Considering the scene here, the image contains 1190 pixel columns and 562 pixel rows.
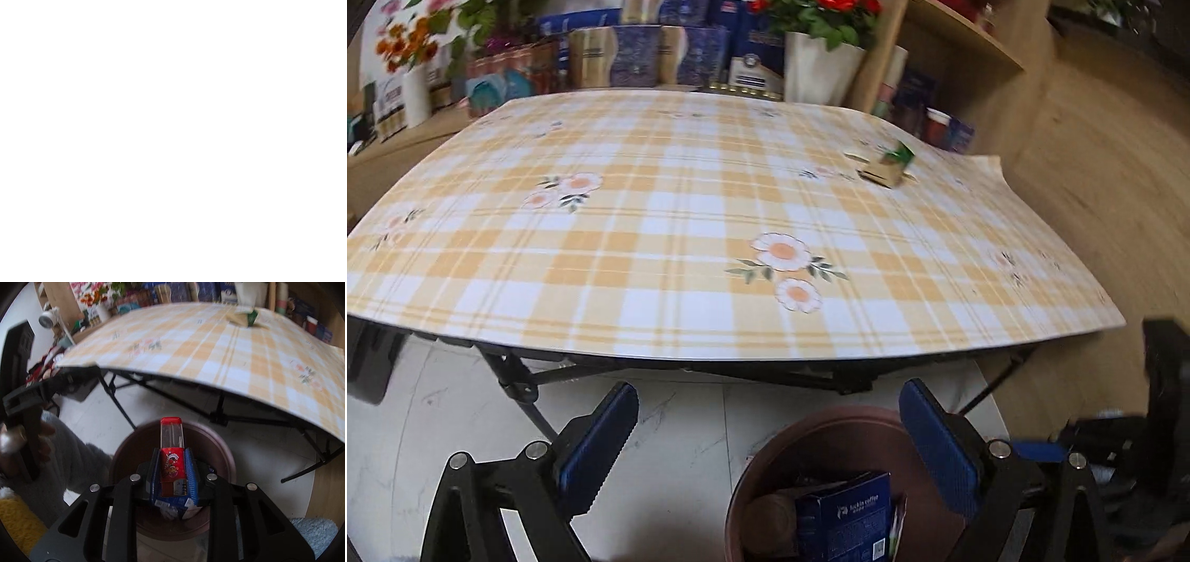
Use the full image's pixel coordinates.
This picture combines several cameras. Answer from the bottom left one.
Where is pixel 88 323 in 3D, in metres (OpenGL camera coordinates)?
(-1.041, 1.196, -1.062)

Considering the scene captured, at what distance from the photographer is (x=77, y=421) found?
2.794ft

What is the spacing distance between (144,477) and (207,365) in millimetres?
134

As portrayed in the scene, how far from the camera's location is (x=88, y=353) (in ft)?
0.880

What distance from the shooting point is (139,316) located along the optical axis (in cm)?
39.4

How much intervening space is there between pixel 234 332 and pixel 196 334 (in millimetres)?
78

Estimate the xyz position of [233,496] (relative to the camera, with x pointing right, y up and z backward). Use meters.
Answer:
(0.036, -0.045, -0.063)

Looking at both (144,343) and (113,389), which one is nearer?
(144,343)

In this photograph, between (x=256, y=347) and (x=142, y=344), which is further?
(x=142, y=344)

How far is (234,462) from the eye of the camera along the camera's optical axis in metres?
0.221

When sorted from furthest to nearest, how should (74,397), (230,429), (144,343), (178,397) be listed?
(74,397) → (178,397) → (230,429) → (144,343)

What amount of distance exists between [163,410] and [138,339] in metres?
0.528

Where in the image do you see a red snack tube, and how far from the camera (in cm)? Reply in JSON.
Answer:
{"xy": [172, 433], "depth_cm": 13.4}

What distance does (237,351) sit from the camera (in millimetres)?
155

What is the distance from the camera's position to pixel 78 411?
35.92 inches

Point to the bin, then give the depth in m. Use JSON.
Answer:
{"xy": [129, 441], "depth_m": 0.289}

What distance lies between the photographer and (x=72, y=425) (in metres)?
0.846

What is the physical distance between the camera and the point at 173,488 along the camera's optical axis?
0.336 ft

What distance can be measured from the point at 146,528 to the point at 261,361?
1.101ft
